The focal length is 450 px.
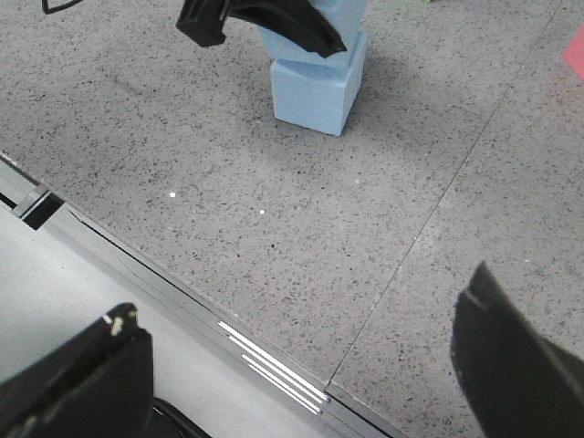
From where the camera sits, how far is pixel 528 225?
33.8 cm

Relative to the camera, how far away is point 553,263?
0.324 metres

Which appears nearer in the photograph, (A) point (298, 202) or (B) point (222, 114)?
(A) point (298, 202)

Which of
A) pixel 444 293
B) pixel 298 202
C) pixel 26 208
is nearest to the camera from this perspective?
pixel 444 293

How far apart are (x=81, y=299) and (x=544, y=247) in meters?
1.046

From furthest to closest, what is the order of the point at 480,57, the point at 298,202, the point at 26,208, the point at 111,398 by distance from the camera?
the point at 480,57 > the point at 26,208 > the point at 298,202 > the point at 111,398

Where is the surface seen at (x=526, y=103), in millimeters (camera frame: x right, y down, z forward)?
(205, -91, 392)

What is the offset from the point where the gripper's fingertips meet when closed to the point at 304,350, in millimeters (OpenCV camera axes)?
(7, 63, 183)

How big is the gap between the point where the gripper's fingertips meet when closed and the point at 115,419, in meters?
0.047

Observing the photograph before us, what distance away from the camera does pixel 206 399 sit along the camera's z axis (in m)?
1.000

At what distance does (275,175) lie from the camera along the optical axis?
0.363 m

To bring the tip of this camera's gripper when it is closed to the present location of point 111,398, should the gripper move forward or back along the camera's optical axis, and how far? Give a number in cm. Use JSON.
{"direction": "back", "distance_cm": 2.1}

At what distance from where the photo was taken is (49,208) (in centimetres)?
38.8

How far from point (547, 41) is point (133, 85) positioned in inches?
15.17

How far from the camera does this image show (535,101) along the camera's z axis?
392mm

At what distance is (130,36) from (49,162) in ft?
0.497

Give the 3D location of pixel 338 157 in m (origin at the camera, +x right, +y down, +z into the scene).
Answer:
(0.040, -0.042, 0.370)

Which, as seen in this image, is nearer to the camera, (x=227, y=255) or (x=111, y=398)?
(x=111, y=398)

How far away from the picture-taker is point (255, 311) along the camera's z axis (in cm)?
31.2

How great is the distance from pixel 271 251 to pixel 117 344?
0.775 feet

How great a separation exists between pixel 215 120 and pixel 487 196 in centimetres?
23.1

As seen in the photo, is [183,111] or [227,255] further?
[183,111]

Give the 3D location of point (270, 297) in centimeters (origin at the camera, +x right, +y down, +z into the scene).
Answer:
(-1.3, 6.3, 31.7)

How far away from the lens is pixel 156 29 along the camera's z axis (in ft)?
1.448

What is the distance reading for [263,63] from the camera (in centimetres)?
41.9

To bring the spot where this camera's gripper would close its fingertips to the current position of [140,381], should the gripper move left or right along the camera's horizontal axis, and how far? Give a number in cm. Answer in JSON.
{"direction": "left", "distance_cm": 3.9}

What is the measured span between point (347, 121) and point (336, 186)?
0.066m
